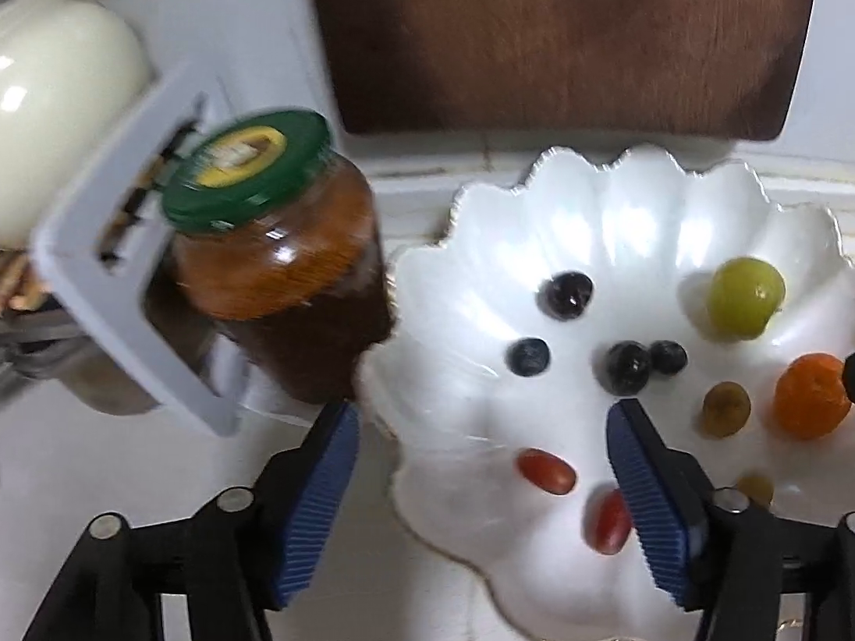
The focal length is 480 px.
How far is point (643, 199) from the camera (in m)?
0.29
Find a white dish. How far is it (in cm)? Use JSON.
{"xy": [645, 227], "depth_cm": 29.8}
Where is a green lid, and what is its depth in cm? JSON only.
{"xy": [251, 167], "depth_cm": 17.4}
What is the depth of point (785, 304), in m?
0.26
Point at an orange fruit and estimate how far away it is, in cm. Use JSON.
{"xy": [810, 399], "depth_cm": 19.4}
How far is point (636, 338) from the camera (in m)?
0.27
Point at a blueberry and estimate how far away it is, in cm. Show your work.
Position in the image: (567, 293)
Opposite edges: (554, 317), (577, 271)
Apparent span = √((577 - 554)² + (317 - 271)²) = 51 px
Actual span ≈ 2.9 cm
Distance from the camera = focal length × actual span / apparent span = 480 × 2.9 / 51 = 27.3 cm
